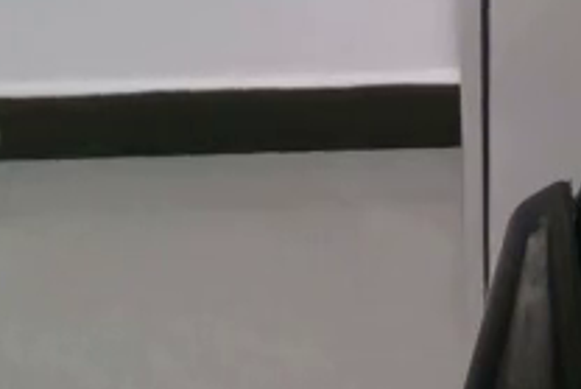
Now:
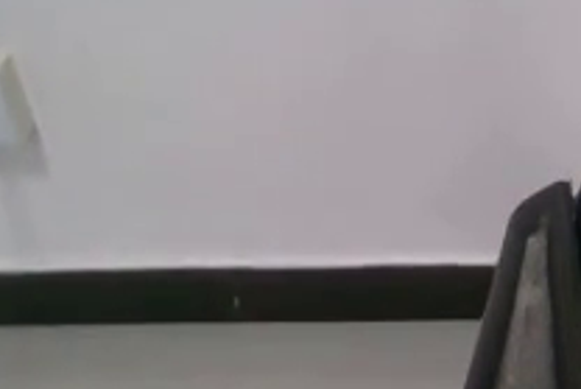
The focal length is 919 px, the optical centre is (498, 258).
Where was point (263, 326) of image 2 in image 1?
[29, 167]
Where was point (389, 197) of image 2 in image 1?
[142, 8]
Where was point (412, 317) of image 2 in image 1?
[204, 154]
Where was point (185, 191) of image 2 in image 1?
out of view
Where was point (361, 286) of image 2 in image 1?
[133, 119]
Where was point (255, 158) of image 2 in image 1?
out of view
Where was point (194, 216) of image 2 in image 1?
out of view
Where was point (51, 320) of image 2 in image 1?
out of view
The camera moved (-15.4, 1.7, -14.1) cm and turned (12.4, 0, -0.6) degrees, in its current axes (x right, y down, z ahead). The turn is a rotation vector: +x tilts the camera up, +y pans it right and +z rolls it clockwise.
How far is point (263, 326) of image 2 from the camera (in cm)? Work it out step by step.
Same point in image 1: (29, 167)
Lens distortion: small
With the camera's turn undone = (29, 167) rotated by (-12.4, 0, 0.6) degrees = (28, 362)
Parallax in x = 28 − 263 = -235 px
Pixels from centre = 28 − 498 = -470 px
Depth = (focal length × move right − pixels from centre × move ahead) ÷ parallax = (919 × (-15.4) − (-470) × (-14.1)) ÷ (-235) = (-14152.6 − 6627) ÷ (-235) = -20779.6 ÷ (-235) = 88.4 cm
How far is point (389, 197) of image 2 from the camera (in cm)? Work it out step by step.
Same point in image 1: (142, 8)
Lens distortion: small
With the camera's turn undone = (142, 8) rotated by (-12.4, 0, 0.6) degrees = (156, 209)
Parallax in x = 156 − 389 = -233 px
Pixels from centre = 156 − 498 = -342 px
Depth = (focal length × move right − pixels from centre × move ahead) ÷ parallax = (919 × (-15.4) − (-342) × (-14.1)) ÷ (-233) = (-14152.6 − 4822.2) ÷ (-233) = -18974.8 ÷ (-233) = 81.4 cm
